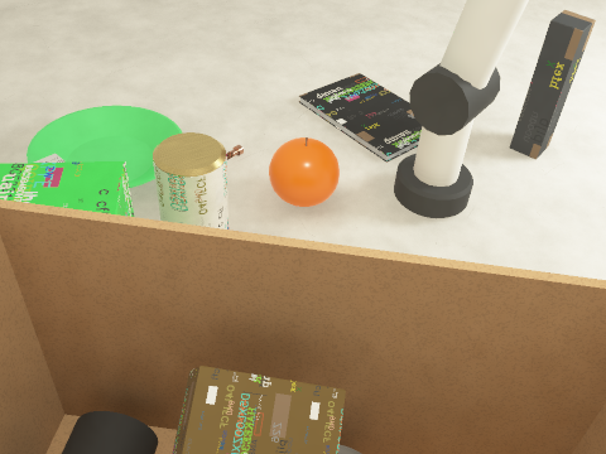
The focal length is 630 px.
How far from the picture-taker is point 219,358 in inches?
17.06

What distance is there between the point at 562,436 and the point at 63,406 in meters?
0.376

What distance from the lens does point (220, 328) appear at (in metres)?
0.411

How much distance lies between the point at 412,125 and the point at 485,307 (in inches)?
20.00

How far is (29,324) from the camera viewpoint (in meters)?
0.432

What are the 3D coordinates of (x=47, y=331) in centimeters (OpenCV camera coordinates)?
(-17.3, 7.0, 43.8)

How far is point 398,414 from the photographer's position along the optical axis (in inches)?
17.69

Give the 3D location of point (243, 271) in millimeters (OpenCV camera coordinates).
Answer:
(-35, 26, 372)

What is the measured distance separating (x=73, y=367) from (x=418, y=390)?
0.246 meters

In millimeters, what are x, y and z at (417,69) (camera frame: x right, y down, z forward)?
(181, -248, 973)

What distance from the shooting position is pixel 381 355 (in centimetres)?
40.6

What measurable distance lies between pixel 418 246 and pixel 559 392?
0.286 metres

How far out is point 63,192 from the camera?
459mm

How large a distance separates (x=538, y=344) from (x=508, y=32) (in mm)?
319

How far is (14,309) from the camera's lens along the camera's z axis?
0.409 meters

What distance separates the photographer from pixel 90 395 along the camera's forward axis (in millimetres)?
487

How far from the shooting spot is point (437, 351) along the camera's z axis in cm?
39.6
